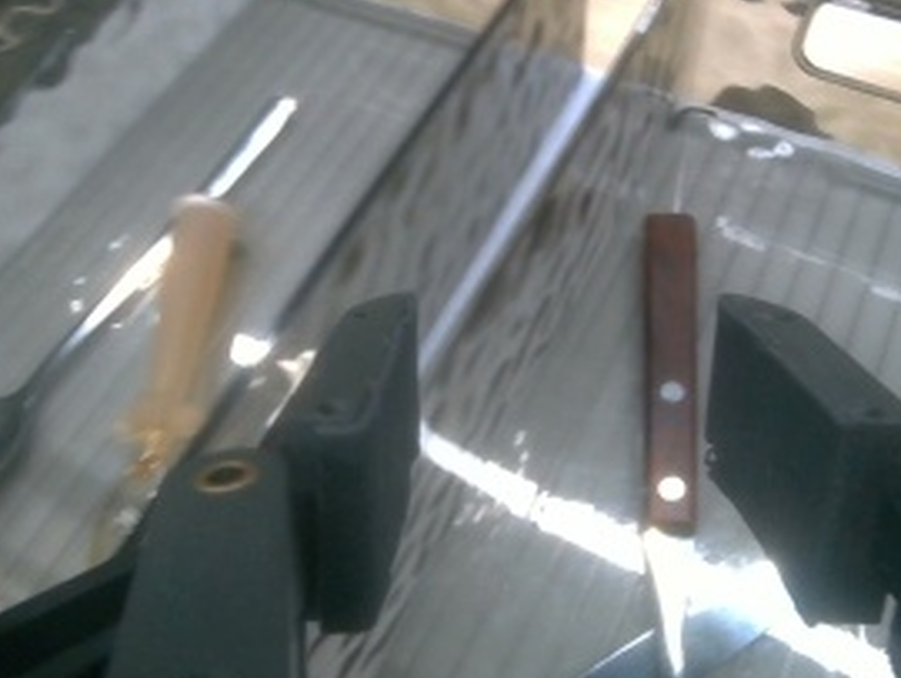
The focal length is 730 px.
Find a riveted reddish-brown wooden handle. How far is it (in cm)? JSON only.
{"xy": [669, 369], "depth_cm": 20.2}
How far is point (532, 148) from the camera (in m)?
0.250
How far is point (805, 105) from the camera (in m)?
0.245
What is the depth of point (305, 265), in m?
0.242
